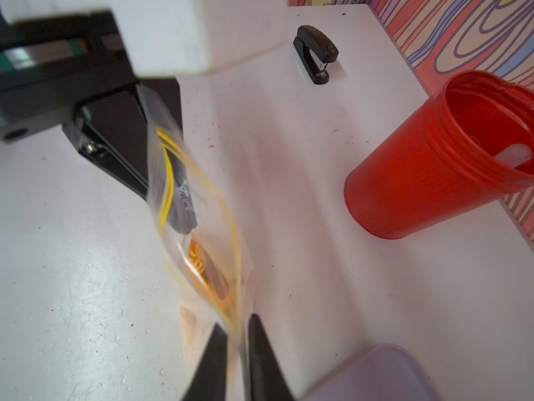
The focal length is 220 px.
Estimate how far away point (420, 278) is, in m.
0.291
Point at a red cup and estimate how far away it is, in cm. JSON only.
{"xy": [434, 173], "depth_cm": 19.9}
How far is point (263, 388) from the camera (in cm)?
6.3
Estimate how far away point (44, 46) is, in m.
0.086
